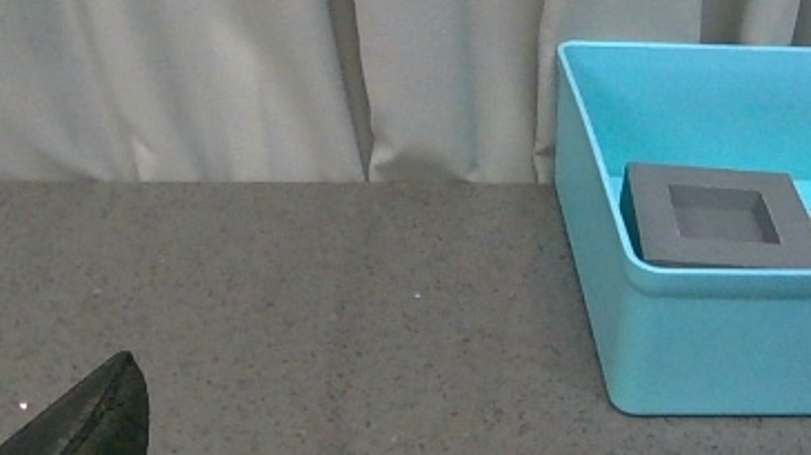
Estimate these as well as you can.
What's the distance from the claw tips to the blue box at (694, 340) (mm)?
The fingertips are 336 mm from the blue box at (694, 340).
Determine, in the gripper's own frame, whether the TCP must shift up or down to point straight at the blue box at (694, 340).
In the gripper frame, pointing straight at the blue box at (694, 340) requires the gripper to move down.
